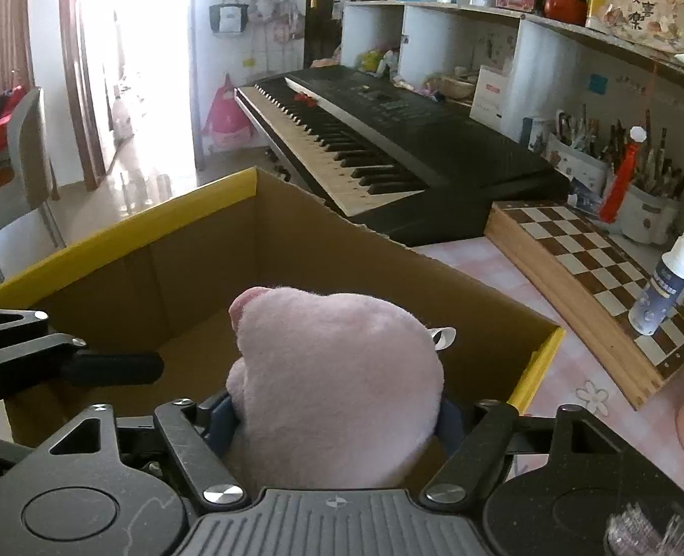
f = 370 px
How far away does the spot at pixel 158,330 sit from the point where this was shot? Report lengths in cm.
About 26.9 cm.
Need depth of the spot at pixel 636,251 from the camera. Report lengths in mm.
About 456 mm.
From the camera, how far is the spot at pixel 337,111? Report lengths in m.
About 0.735 m.
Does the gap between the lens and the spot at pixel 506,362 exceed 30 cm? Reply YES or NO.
NO.
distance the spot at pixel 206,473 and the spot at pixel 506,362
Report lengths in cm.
About 16.9 cm.
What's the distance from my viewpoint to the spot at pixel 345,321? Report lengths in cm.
About 10.5 cm.
